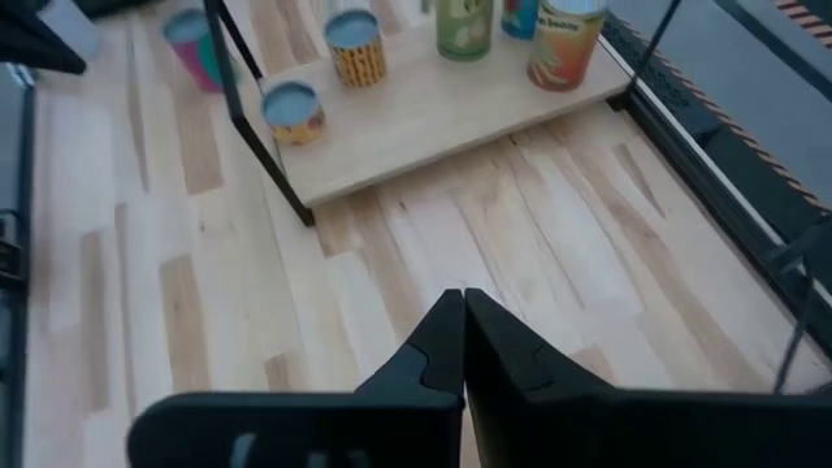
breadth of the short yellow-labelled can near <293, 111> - 2.3 inches
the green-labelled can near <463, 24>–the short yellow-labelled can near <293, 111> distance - 8.3 inches
